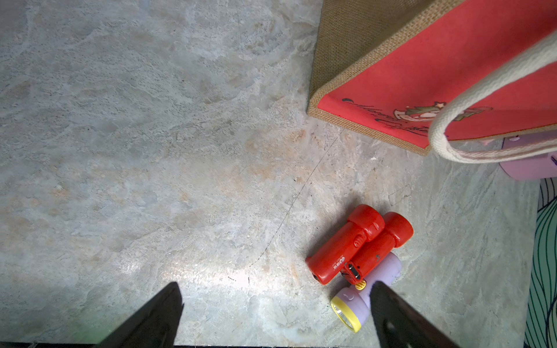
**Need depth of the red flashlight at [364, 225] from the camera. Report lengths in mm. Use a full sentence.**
In camera coordinates, the red flashlight at [364, 225] has a depth of 271 millimetres.

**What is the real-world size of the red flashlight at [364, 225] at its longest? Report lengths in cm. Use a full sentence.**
Tip to tip, the red flashlight at [364, 225] measures about 12 centimetres.

